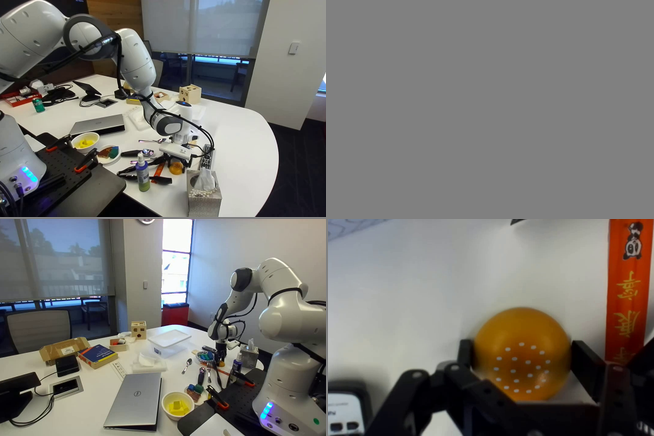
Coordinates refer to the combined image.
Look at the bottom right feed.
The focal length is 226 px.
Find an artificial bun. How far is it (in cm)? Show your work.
Position in the image: (522, 352)
Endpoints: (484, 323), (564, 382)
Apparent size = sqrt((564 - 484)^2 + (382 - 323)^2) = 99 px
Real size ≈ 7.0 cm
Distance = focal length * real size / apparent size = 226 * 7.0 / 99 = 16.0 cm
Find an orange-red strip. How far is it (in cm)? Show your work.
Position in the image: (628, 291)
Endpoints: (607, 288), (648, 289)
Apparent size = sqrt((648 - 607)^2 + (289 - 288)^2) = 41 px
Real size ≈ 2.8 cm
Distance = focal length * real size / apparent size = 226 * 2.8 / 41 = 15.4 cm
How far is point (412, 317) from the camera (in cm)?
16.3
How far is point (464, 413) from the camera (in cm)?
10.4
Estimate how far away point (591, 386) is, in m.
0.133
